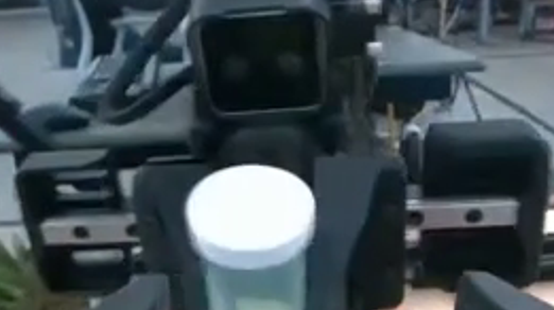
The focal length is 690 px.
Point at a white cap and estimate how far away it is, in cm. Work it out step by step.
Pixel: (249, 204)
Edges: (187, 217), (315, 217)
Size in the image = 315 − 187 = 128 px
Real size ≈ 2.8 cm
Distance = focal length × real size ÷ size in the image = 690 × 2.8 ÷ 128 = 15.1 cm
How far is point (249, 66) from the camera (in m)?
0.239
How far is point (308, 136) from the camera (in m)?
0.250
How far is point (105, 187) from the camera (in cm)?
25.8
